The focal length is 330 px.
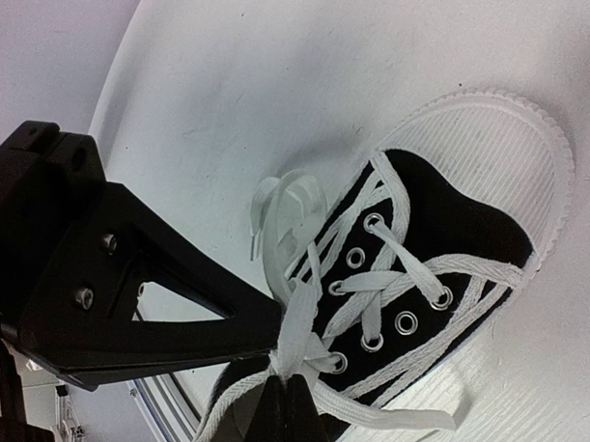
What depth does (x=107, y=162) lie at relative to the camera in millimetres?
437

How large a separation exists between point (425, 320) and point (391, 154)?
0.219 feet

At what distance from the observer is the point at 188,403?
0.280 m

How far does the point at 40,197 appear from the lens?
0.268ft

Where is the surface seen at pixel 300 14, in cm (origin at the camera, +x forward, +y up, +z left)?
(21.7, 15.4, -0.5)

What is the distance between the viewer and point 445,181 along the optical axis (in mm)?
116

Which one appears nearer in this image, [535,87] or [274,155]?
[535,87]

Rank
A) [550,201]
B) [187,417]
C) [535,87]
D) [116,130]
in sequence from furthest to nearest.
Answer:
[116,130], [187,417], [535,87], [550,201]

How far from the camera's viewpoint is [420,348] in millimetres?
107

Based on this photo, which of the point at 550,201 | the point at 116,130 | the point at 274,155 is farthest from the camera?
the point at 116,130

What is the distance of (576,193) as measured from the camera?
0.112 metres

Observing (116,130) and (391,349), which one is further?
(116,130)

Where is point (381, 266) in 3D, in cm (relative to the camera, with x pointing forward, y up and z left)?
(12.3, -1.7, -3.3)

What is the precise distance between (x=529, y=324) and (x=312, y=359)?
103mm

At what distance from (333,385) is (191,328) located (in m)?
0.057

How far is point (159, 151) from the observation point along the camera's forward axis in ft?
1.081

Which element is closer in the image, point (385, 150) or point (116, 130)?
point (385, 150)

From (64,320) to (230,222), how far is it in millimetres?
175

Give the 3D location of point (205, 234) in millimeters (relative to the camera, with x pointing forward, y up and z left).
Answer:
(269, -12, 74)

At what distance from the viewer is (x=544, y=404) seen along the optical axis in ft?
0.365

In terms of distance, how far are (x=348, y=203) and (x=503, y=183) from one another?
6.5 centimetres

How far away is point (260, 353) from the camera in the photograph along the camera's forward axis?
0.105 meters

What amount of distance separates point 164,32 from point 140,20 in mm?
126
